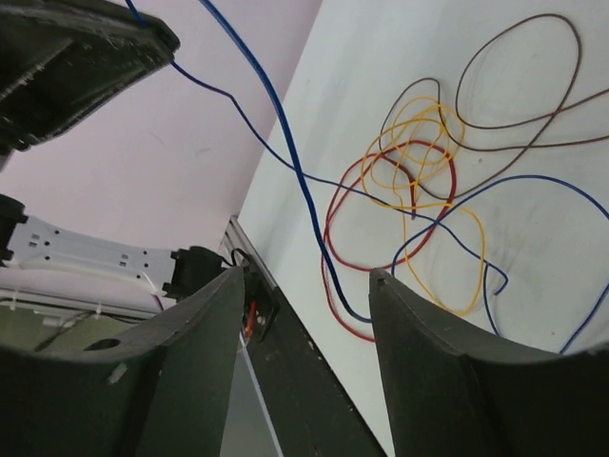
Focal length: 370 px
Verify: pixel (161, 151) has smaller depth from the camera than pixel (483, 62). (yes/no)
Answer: no
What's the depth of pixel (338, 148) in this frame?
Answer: 0.522 meters
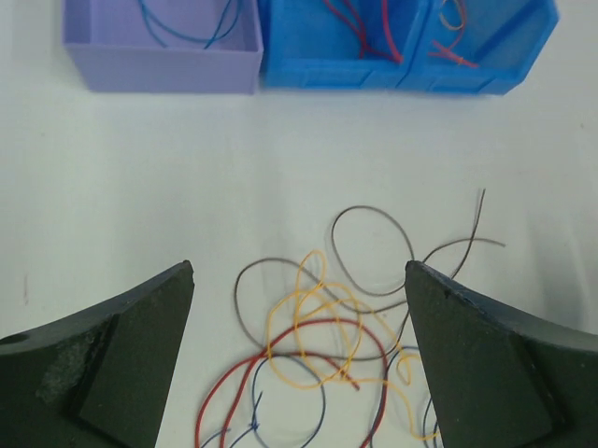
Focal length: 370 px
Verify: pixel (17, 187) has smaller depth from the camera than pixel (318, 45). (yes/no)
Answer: yes
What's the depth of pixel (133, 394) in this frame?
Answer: 0.097 meters
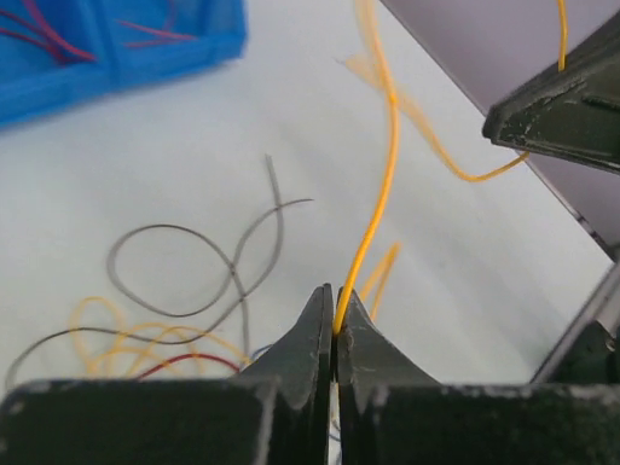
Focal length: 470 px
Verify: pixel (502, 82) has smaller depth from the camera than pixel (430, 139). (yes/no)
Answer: no
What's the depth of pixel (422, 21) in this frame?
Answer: 0.804 meters
